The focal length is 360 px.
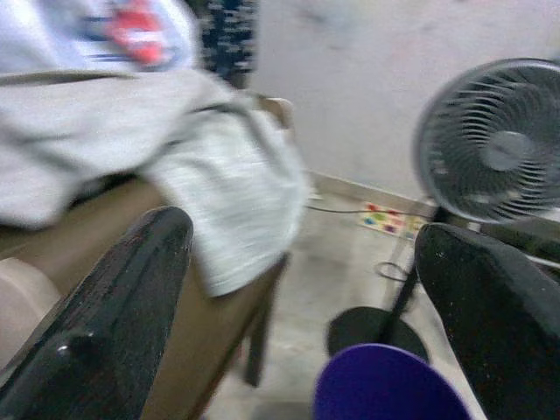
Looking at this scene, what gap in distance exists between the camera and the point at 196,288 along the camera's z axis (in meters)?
0.285

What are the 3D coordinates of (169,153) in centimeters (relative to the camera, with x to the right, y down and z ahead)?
(-8.6, -4.4, 27.4)

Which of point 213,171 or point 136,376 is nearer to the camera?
point 136,376

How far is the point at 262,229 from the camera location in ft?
1.023

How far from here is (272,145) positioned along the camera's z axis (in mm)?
342

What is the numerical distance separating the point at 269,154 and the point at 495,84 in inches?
15.03

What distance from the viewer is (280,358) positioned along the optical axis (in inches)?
36.31

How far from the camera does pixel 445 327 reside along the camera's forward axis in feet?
0.286

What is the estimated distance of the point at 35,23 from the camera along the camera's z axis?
0.264 m

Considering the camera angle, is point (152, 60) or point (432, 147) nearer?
point (152, 60)

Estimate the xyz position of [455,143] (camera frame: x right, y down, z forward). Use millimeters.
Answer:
(270, -106, 549)

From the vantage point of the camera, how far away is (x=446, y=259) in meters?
0.087

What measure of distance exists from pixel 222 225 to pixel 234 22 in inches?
38.08

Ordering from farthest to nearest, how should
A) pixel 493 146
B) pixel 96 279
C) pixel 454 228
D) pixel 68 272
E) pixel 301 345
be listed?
pixel 301 345
pixel 493 146
pixel 68 272
pixel 454 228
pixel 96 279

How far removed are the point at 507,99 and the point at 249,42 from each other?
91.4 cm

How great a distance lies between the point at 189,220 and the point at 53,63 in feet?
0.800

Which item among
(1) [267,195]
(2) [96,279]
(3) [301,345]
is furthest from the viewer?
(3) [301,345]

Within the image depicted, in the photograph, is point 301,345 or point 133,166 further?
point 301,345

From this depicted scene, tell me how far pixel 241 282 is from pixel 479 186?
17.64 inches

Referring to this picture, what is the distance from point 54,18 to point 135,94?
90 mm

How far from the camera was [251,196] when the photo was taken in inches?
11.77

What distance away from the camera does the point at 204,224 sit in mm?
273

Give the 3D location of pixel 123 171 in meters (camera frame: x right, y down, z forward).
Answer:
(-0.103, -0.026, 0.231)
